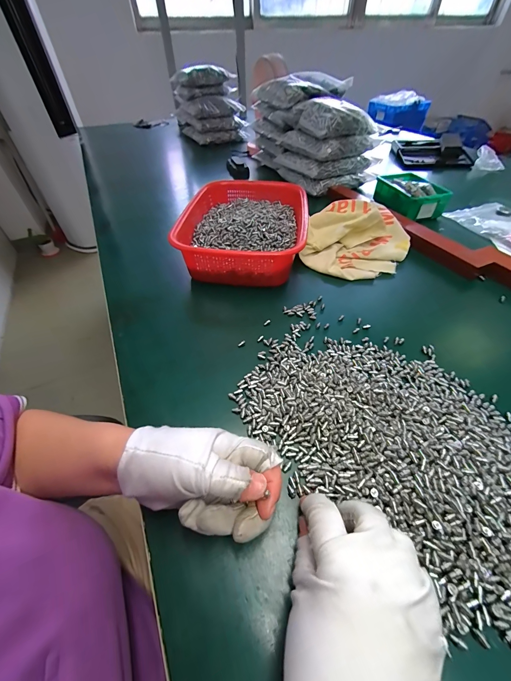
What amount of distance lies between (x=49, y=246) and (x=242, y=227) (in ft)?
6.61

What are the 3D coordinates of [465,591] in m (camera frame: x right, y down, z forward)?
(0.147, 0.175, 0.189)

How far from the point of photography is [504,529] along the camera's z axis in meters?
0.21

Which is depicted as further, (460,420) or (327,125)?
(327,125)

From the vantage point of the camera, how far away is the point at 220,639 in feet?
0.58

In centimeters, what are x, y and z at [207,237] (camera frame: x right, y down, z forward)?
(-8.1, -17.5, 45.7)

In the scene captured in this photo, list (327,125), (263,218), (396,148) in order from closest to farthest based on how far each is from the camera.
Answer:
(263,218) → (327,125) → (396,148)

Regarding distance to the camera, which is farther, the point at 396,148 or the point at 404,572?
the point at 396,148

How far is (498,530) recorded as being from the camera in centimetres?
20.5

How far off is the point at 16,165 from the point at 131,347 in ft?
6.50

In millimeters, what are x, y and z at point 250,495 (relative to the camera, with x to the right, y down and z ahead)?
(-3, 107, 187)

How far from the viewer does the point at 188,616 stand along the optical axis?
18.6cm

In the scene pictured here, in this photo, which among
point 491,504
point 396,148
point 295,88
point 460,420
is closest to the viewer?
point 491,504

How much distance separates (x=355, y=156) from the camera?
671 millimetres

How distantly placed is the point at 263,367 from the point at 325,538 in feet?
0.61

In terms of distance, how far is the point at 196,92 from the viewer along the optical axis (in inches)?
41.64

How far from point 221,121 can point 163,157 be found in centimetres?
34.5

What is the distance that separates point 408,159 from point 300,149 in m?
0.44

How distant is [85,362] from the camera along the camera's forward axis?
2028 mm

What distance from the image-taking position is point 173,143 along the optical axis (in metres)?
1.16

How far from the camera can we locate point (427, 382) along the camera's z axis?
308 mm

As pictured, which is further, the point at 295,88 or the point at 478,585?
the point at 295,88

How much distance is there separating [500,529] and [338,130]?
29.26 inches
